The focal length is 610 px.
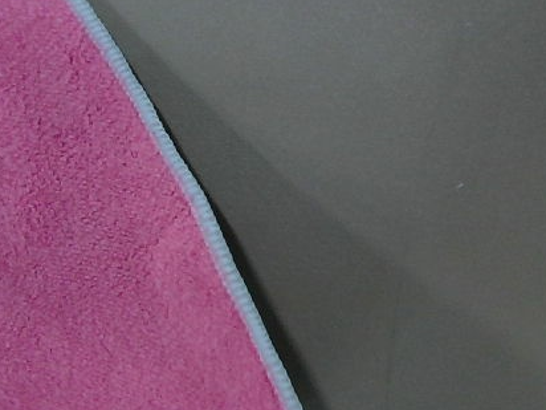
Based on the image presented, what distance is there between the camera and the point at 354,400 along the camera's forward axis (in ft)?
0.684

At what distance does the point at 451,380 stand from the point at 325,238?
0.063 metres

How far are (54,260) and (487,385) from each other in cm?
15.6

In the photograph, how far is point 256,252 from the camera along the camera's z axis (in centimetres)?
21.4

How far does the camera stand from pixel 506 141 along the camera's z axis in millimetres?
193

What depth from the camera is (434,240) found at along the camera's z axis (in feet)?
0.656

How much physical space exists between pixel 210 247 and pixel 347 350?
5.9 centimetres

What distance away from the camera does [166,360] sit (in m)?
0.211

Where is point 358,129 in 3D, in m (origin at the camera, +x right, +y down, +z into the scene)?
(0.029, -0.025, 0.204)

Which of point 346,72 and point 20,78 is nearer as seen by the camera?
point 346,72

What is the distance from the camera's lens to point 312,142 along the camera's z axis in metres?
0.208

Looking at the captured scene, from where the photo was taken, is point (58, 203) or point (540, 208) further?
point (58, 203)

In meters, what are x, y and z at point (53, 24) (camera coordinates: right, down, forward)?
(-0.079, -0.065, 0.223)

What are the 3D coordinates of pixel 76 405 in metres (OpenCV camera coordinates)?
(-0.070, 0.072, 0.220)

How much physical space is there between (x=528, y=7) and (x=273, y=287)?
0.123m

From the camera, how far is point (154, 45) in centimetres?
21.9

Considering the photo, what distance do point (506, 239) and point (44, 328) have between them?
0.538 feet

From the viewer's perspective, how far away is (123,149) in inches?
8.58

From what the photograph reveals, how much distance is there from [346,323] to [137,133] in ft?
0.323

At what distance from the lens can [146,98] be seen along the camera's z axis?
0.712ft
